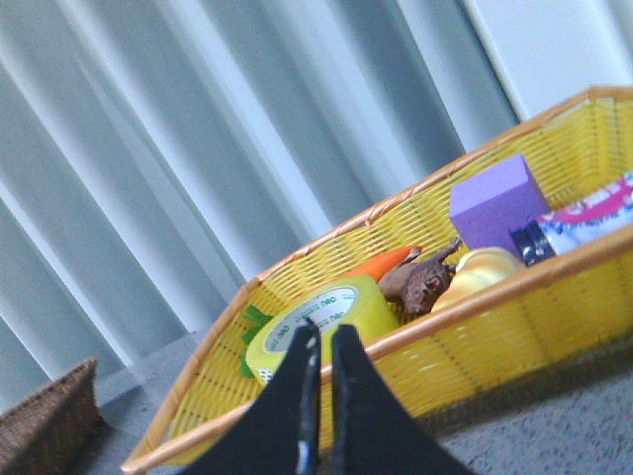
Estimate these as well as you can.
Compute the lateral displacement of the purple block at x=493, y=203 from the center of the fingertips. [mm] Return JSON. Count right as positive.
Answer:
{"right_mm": 126}
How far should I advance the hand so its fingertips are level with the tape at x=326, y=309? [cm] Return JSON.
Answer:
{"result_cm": 24.7}
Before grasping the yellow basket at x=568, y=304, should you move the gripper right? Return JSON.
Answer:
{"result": true}
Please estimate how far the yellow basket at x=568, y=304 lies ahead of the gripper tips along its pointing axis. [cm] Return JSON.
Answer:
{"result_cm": 9.2}
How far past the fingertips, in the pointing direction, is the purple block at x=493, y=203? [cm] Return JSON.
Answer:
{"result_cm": 22.9}
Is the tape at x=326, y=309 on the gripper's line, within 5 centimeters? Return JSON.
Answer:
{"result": false}
